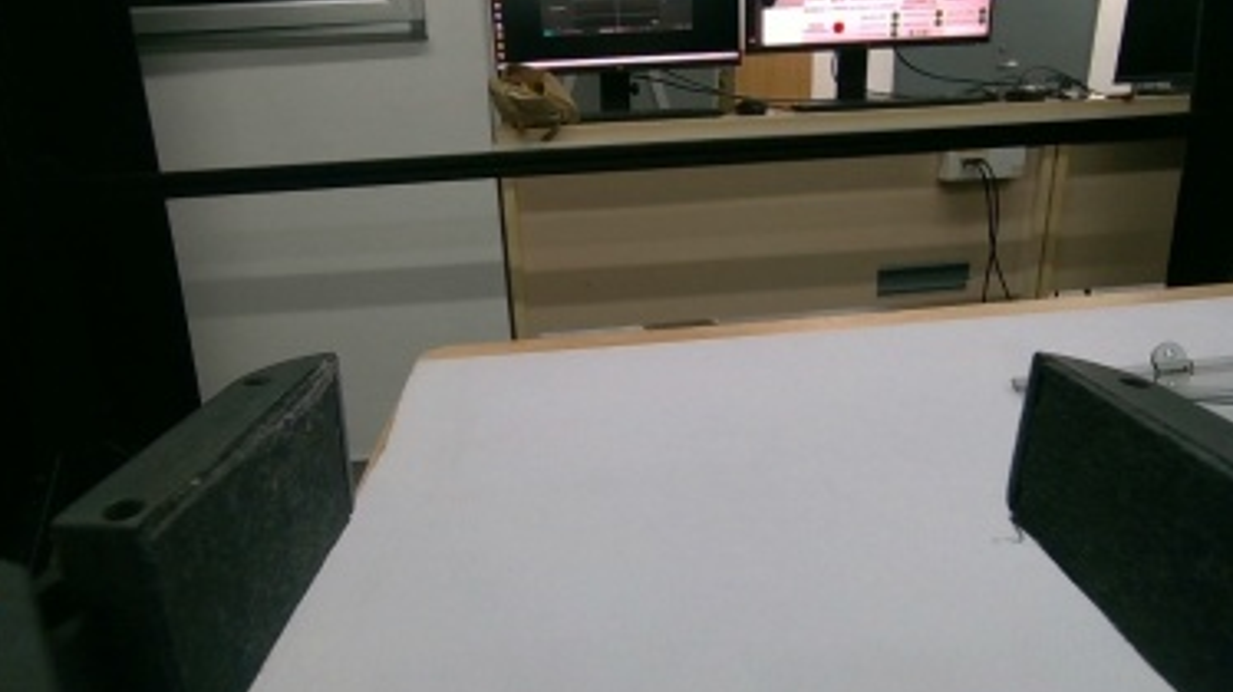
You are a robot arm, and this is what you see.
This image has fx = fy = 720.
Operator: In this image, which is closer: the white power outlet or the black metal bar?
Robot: the black metal bar
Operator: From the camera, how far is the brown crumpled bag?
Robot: 131.6 cm
